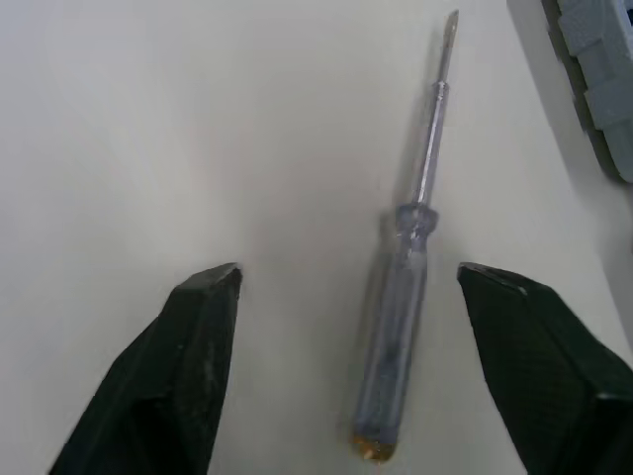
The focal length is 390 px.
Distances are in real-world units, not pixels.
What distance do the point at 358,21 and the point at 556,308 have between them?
0.09 m

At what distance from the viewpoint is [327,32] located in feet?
0.37

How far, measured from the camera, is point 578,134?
12.6 cm

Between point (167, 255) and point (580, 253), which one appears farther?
point (580, 253)

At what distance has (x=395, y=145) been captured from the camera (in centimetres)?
11.4

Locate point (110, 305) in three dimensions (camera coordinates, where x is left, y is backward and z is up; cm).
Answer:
(5.3, -9.8, -1.7)

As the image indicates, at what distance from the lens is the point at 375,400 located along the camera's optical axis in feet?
0.32

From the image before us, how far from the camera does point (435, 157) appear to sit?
0.378 feet

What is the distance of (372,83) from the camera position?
0.11 meters

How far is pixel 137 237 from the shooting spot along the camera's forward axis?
101mm

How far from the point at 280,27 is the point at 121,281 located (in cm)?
8.2

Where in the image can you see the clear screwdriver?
[405, 297]

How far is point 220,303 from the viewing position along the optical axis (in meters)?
0.08

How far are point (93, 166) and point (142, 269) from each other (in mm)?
30

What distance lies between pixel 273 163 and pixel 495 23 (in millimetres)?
84

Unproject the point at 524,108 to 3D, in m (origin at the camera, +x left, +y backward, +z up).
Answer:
(-0.065, -0.122, 0.041)
